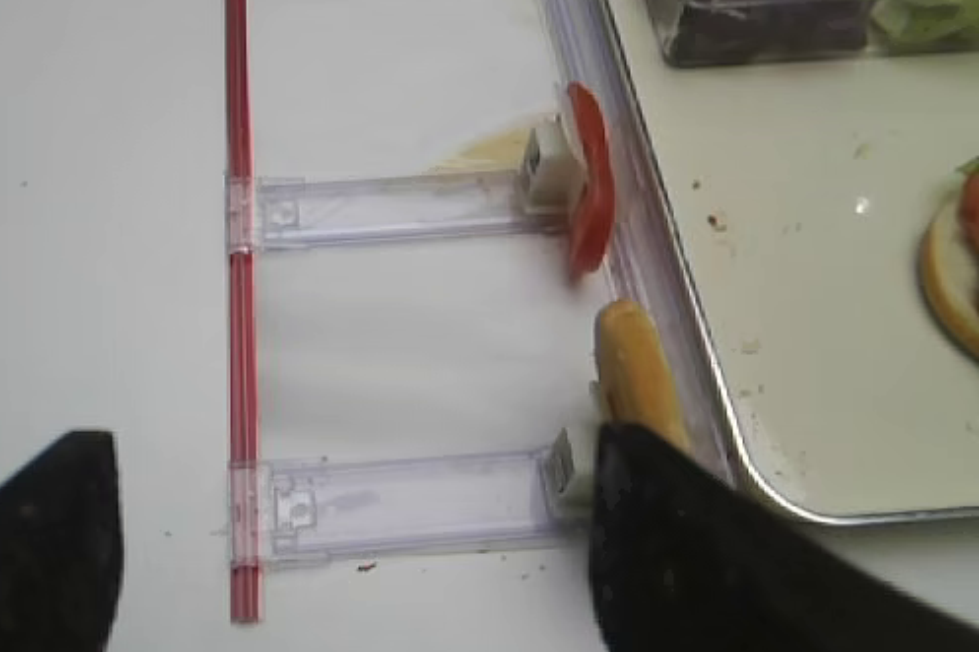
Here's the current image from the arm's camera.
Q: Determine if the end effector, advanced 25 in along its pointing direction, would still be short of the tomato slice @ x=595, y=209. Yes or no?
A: no
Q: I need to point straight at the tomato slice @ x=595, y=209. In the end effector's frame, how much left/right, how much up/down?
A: 98 mm to the right and 46 mm down
